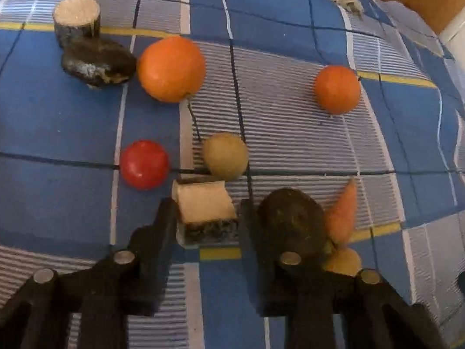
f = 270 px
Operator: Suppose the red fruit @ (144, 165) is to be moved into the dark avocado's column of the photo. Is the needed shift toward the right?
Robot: yes
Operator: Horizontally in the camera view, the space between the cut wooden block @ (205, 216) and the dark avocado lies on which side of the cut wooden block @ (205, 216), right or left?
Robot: right
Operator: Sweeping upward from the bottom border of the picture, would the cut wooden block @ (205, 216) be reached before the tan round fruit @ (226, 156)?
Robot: yes
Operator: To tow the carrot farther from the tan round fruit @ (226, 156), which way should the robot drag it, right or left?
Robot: right
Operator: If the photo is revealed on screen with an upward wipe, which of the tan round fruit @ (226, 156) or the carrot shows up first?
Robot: the carrot
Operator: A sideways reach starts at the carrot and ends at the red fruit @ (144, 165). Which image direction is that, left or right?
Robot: left
